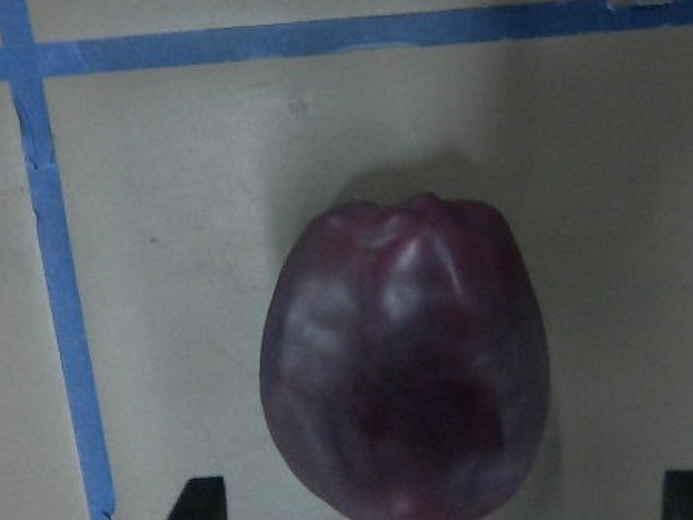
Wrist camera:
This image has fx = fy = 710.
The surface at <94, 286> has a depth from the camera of 232 millimeters.
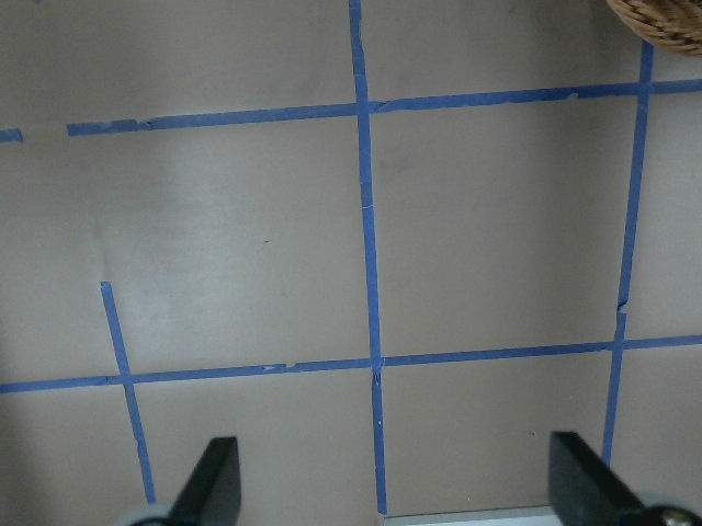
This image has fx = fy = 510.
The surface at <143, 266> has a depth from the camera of 465 millimeters.
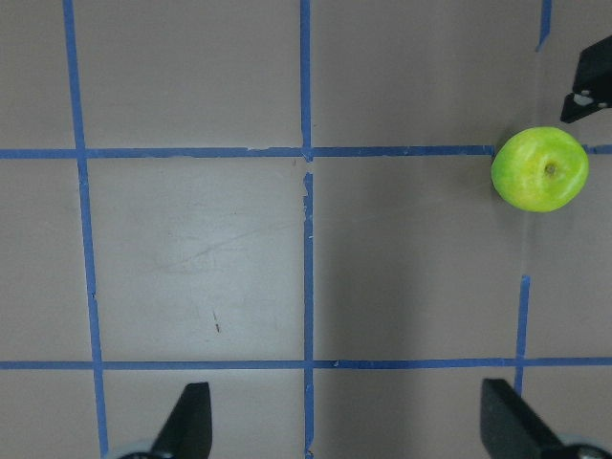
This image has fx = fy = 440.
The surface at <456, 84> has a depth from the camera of 454 millimeters.
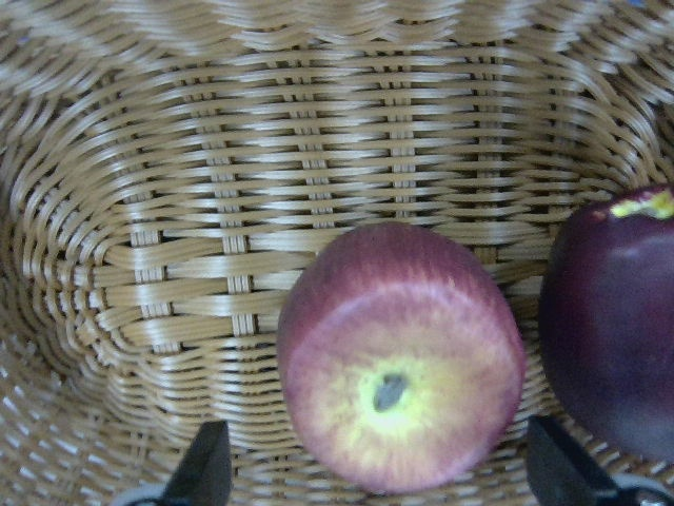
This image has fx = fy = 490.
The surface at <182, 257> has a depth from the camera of 188 millimeters.
